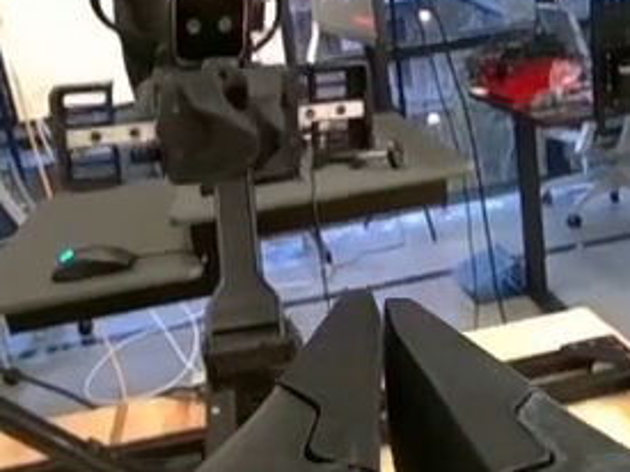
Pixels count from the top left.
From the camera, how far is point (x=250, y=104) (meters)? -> Looks like 0.425 m.
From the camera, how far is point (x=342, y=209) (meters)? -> Looks like 1.100 m.
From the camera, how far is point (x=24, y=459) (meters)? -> Looks like 0.778 m.
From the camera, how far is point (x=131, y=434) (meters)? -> Looks like 0.808 m.
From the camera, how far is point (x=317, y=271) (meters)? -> Looks like 3.408 m.
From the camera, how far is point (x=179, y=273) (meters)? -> Looks like 1.090 m.
